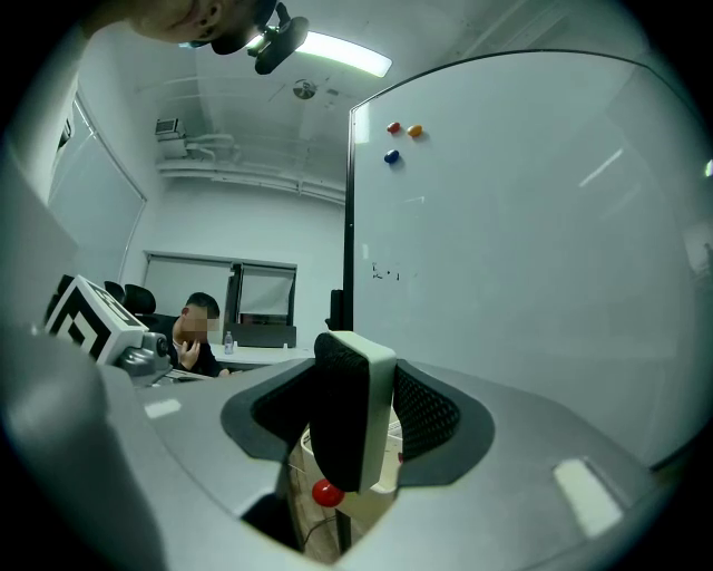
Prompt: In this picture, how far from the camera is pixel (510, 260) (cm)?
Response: Approximately 14.5 cm.

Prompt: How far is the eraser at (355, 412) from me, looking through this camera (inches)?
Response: Approximately 3.0 in.

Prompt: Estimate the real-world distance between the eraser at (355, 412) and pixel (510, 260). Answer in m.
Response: Approximately 0.202 m.

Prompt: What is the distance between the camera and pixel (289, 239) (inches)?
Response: Approximately 82.0 in.

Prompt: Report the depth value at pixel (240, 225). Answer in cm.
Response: Approximately 184.7 cm.

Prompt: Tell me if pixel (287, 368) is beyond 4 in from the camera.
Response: No.

